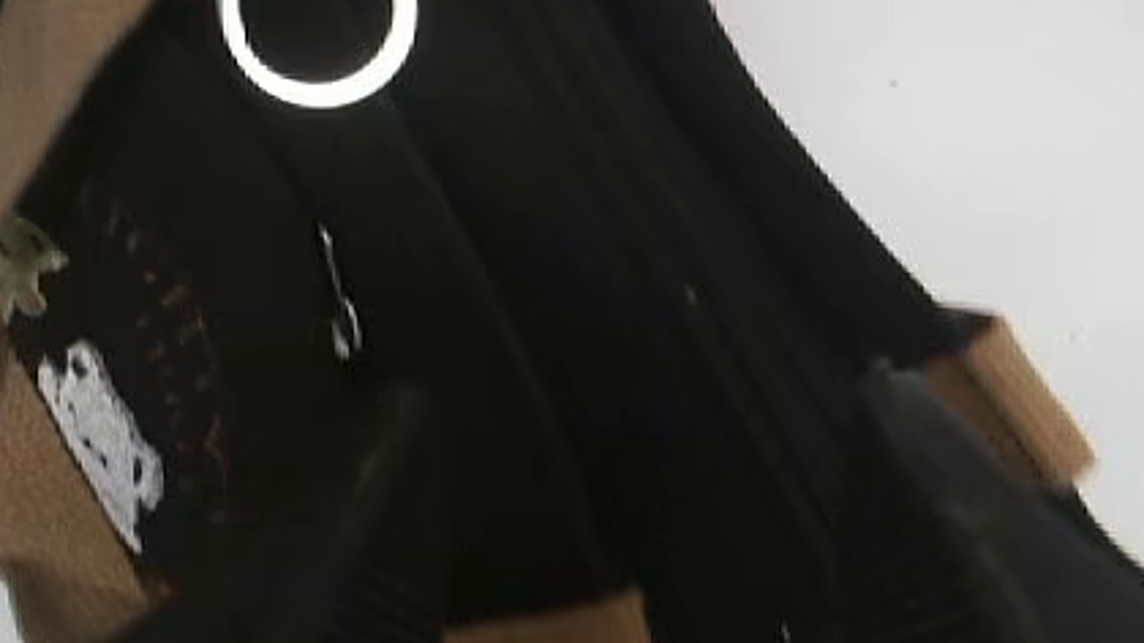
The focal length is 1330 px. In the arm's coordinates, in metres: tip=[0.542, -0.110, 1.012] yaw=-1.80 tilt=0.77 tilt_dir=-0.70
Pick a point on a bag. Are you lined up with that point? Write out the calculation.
Bag: pixel (475, 453)
Where the gripper would land if lowered straight down: (459, 510)
Gap right in the image ≈ 0.002 m
Gap up in the image ≈ 0.008 m
Image right, in the arm's axes = (cos(yaw), sin(yaw)) = (cos(-1.80), sin(-1.80)) = (-0.227, -0.974)
Image up, in the arm's axes = (-sin(yaw), cos(yaw)) = (0.974, -0.227)
Move = gap right × image right + gap up × image up = 0.002 × (-0.227, -0.974) + 0.008 × (0.974, -0.227) = (0.007, -0.004) m
Goal = tip + move = (0.542, -0.110) + (0.007, -0.004) = (0.549, -0.114) m
Distance to move = √(0.007² + (-0.004)²) = 0.008 m
Lined up (within 0.02 m)? 0.008 < 0.02, so yes
